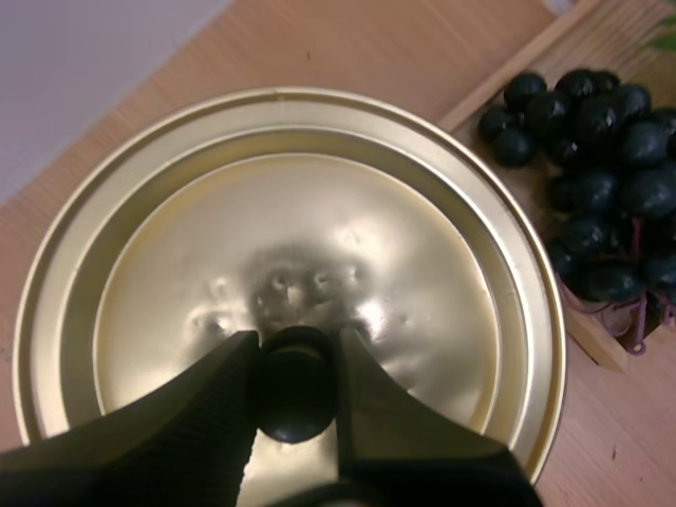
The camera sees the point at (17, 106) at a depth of 256 mm.
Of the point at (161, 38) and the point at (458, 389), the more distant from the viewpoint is the point at (161, 38).
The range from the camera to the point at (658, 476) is 222 mm.
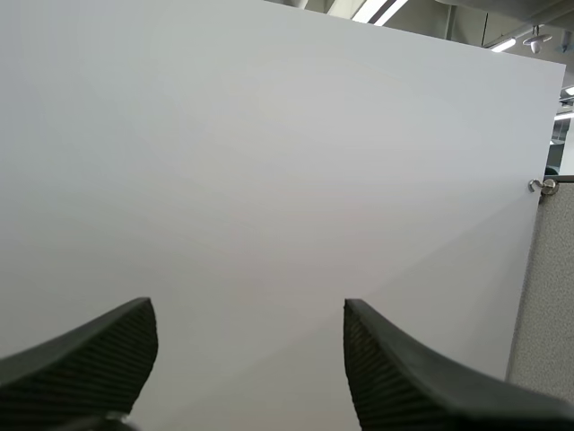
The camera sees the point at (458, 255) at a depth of 443 mm.
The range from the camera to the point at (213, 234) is 387 mm.
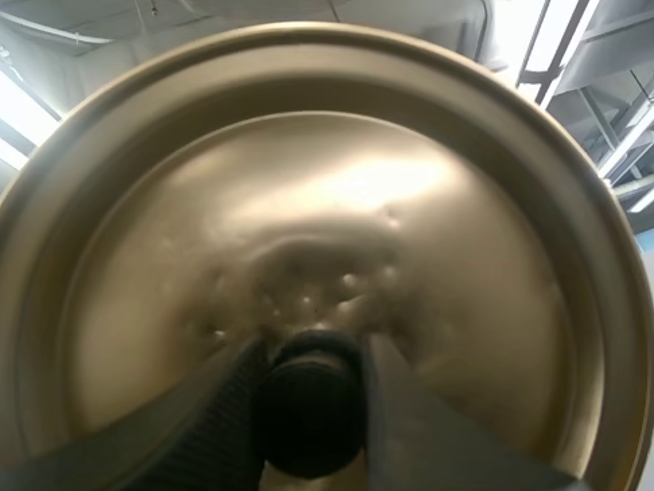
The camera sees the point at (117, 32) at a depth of 2267 mm.
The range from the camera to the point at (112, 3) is 2318 mm.
